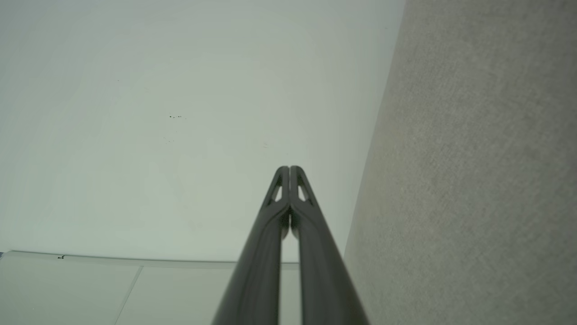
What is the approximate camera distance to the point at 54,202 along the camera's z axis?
0.81 metres

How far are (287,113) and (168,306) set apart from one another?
775mm

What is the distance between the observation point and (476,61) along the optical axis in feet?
0.55

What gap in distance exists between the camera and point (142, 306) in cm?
74.5

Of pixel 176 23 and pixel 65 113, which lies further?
pixel 65 113

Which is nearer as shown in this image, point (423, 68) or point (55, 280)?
point (423, 68)

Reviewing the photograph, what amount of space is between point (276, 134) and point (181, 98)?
0.28m

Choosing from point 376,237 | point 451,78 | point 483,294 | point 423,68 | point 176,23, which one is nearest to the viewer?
point 483,294

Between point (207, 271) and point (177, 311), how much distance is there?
170 mm

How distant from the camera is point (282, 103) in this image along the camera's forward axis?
603 millimetres

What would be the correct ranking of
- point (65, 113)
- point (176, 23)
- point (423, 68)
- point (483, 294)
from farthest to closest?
point (65, 113), point (176, 23), point (423, 68), point (483, 294)

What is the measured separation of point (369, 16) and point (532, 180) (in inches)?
18.75

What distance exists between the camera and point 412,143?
0.27 meters

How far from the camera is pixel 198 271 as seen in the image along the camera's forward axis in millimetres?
877

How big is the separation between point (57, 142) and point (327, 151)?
0.86 meters

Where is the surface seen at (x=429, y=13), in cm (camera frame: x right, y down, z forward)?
(16.0, -16.2, 23.8)

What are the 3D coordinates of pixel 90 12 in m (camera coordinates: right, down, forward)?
(-0.449, -0.337, 0.485)

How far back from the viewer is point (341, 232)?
902 millimetres

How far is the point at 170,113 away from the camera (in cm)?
62.7

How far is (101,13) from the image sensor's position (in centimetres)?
48.7

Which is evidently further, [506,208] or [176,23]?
[176,23]

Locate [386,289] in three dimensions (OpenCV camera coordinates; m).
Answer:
(0.150, 0.194, 0.323)

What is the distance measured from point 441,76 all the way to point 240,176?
63.7cm
